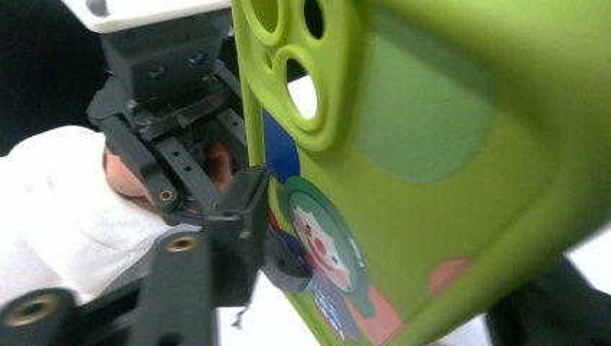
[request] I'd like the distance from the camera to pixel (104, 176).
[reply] 0.190 metres
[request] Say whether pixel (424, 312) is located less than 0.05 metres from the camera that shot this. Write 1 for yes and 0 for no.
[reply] 0
